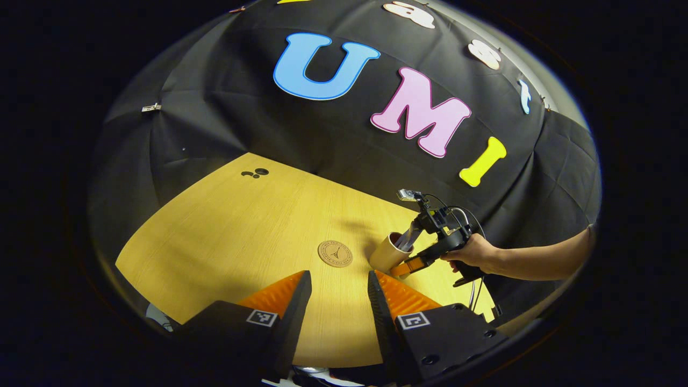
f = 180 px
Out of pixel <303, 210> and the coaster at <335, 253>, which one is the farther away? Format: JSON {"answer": "pixel <303, 210>"}
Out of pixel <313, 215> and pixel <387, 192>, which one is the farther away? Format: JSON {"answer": "pixel <387, 192>"}
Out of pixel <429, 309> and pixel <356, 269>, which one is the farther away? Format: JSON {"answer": "pixel <356, 269>"}
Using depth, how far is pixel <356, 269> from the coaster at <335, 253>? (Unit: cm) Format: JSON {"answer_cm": 6.7}
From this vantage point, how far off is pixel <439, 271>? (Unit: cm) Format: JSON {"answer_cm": 50.0}
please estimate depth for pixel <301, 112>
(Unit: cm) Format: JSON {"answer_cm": 52.1}
